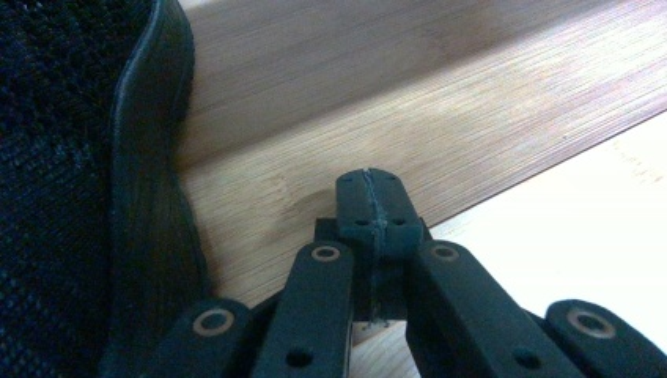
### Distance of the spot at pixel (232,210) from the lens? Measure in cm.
Close to 12.0 centimeters.

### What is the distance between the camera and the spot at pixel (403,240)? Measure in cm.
It's about 7.7 centimeters away.

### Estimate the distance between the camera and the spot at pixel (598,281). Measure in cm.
About 10.6 centimeters.

